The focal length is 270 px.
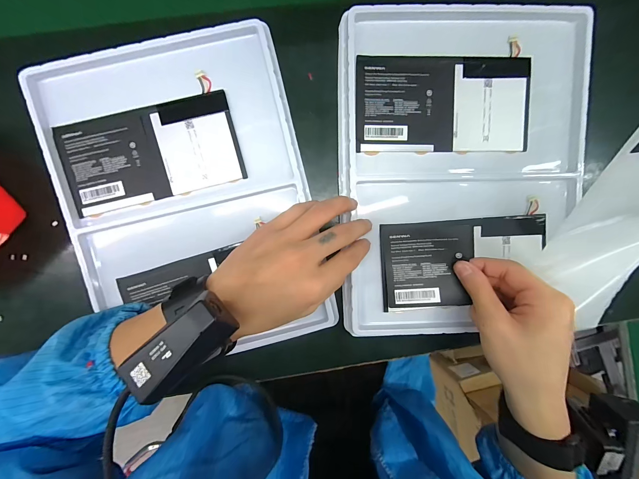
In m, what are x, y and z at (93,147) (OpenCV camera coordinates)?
(-0.229, -0.094, 0.274)

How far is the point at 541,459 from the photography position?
8.85 inches

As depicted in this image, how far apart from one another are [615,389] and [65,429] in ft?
3.943

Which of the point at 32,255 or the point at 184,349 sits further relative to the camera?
the point at 32,255

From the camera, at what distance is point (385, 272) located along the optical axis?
28.1 centimetres

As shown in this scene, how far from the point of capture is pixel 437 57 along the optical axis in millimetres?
264

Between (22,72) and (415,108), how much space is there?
0.376m

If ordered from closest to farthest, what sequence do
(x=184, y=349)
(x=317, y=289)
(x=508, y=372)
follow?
1. (x=184, y=349)
2. (x=317, y=289)
3. (x=508, y=372)

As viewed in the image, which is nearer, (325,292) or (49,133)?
(325,292)

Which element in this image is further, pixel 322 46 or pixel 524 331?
pixel 322 46

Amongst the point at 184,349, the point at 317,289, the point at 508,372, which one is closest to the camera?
the point at 184,349

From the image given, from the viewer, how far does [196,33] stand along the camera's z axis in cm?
26.4

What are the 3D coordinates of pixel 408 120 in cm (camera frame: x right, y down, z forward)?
(8.9, -11.9, 27.0)

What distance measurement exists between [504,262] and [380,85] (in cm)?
20.5

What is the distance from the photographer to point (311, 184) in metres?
0.294

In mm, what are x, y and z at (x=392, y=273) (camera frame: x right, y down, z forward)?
(75, 35, 278)

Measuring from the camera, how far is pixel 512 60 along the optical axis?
0.270m

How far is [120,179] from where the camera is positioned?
27.7cm

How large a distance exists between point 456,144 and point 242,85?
0.224 meters

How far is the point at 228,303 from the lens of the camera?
0.207 meters

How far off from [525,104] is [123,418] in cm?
46.7

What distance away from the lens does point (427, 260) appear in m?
0.274

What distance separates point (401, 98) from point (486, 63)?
9.0 cm
